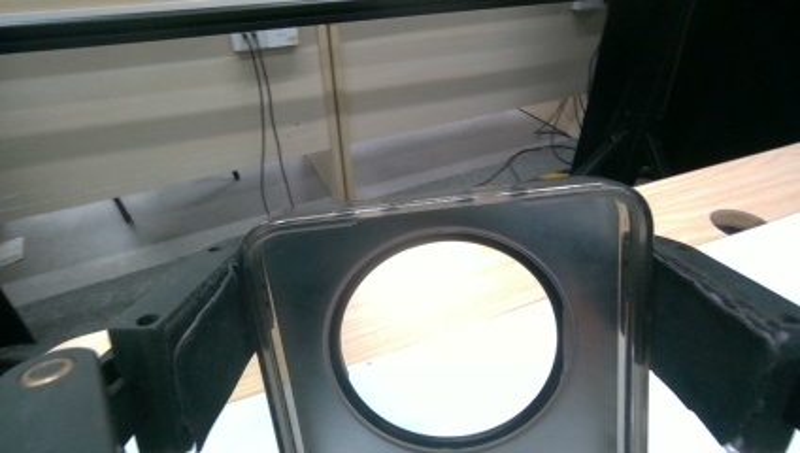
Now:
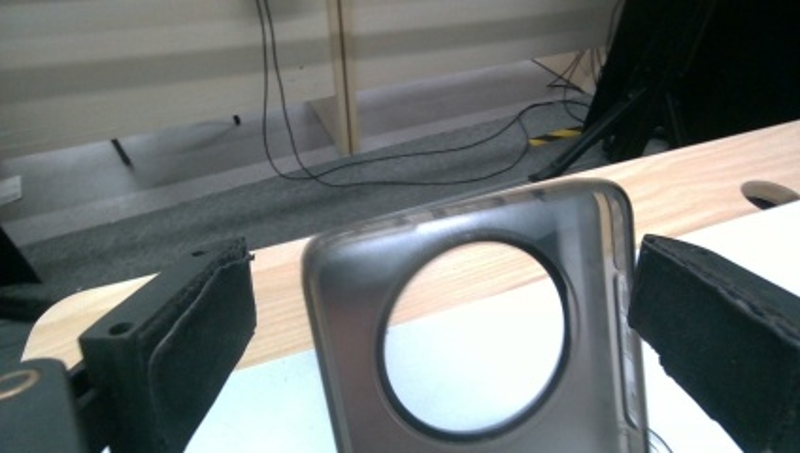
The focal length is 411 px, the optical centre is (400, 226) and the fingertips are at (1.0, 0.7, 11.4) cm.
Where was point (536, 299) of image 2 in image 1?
[530, 319]
